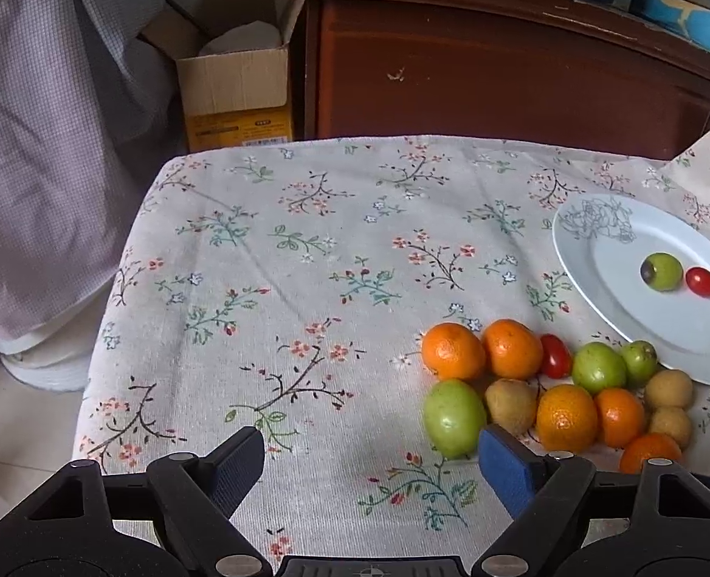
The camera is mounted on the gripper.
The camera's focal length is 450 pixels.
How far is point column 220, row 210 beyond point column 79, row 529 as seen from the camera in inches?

10.2 inches

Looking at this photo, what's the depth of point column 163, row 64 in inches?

17.0 inches

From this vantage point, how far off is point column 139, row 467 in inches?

6.9 inches

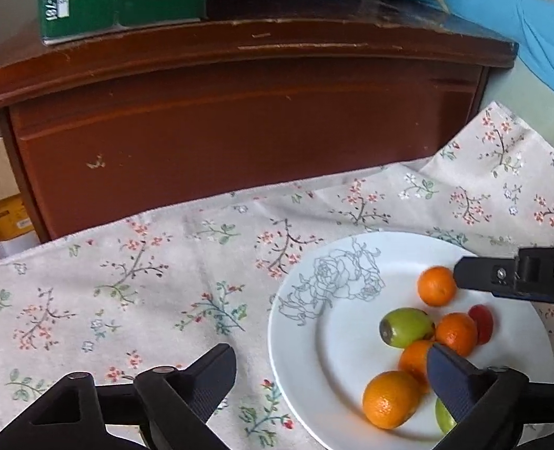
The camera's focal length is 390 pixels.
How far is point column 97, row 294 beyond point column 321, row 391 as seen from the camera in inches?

2.4 inches

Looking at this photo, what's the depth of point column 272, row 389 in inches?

8.9 inches

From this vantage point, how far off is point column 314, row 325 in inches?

9.9 inches

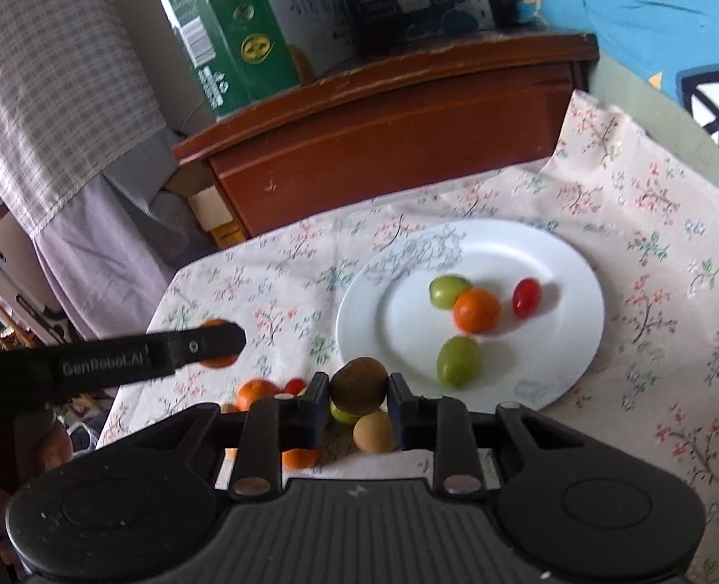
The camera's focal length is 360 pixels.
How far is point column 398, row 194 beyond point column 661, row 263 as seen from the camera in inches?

7.2 inches

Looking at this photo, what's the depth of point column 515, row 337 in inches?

9.1 inches

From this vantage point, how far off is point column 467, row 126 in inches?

13.5 inches

